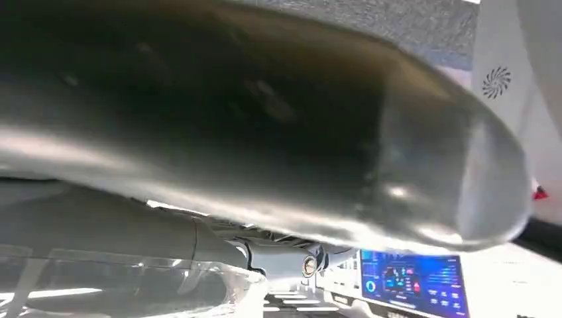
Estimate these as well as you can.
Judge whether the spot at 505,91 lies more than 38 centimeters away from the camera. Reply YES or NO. YES.
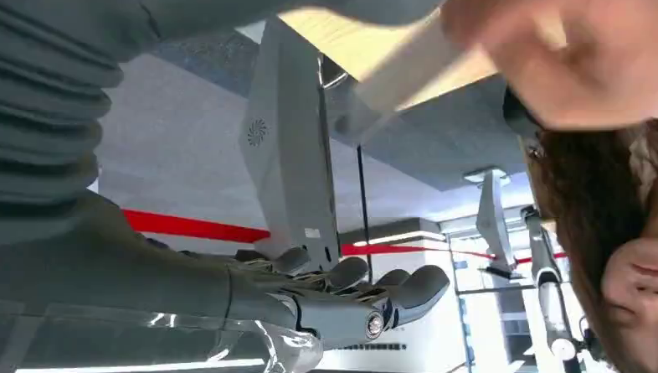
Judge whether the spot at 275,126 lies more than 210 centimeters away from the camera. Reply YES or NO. NO.
